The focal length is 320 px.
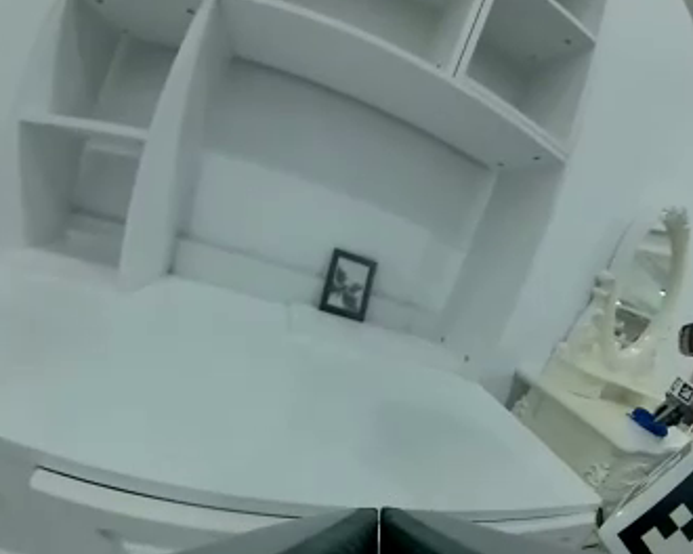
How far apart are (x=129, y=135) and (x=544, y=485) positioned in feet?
2.621

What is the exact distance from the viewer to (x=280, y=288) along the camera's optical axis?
2.572 feet

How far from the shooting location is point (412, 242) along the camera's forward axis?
2.775 ft

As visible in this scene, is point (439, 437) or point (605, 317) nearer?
point (439, 437)

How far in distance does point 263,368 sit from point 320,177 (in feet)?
1.696

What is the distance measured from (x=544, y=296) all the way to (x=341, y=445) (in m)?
0.963

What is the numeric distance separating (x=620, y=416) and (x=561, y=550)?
122.9 cm

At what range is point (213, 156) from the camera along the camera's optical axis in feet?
2.407

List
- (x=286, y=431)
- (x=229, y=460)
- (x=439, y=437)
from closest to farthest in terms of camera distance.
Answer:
(x=229, y=460) < (x=286, y=431) < (x=439, y=437)

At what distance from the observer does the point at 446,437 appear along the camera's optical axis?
1.213 ft

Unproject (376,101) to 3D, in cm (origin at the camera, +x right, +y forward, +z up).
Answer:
(6.4, 73.9, 41.8)

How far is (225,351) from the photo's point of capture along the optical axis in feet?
1.417

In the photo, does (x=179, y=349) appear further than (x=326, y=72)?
No

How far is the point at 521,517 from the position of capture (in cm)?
25.0

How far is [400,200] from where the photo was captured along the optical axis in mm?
823

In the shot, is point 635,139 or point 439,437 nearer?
point 439,437

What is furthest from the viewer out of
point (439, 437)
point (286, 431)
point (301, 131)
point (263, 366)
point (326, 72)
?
point (301, 131)

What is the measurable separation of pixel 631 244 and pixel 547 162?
710 mm

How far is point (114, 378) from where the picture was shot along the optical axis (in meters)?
0.281

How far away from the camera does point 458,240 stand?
34.07 inches

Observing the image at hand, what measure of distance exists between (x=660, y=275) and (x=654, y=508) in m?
1.684

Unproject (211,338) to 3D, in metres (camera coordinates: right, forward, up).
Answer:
(-0.203, 0.456, -0.086)

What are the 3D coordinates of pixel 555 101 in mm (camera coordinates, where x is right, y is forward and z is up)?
(486, 668, 456)
